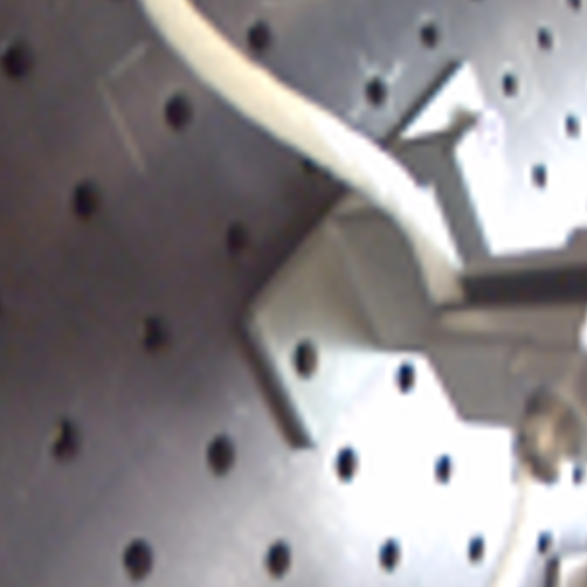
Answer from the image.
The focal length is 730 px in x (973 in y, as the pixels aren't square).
Q: How far is the metal bracket fixture @ <341, 334> located from the surface at <245, 528>? Answer in mm. No need to be exact. Return JSON.
A: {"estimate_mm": 39}
Q: What's the depth of the surface at <383, 127> in this frame? Answer in mm. No need to be exact. Return JSON.
A: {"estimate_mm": 175}
Q: Need depth of the surface at <24, 120> from the camera. Answer in mm. No need to be exact. Return JSON.
A: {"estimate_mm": 125}
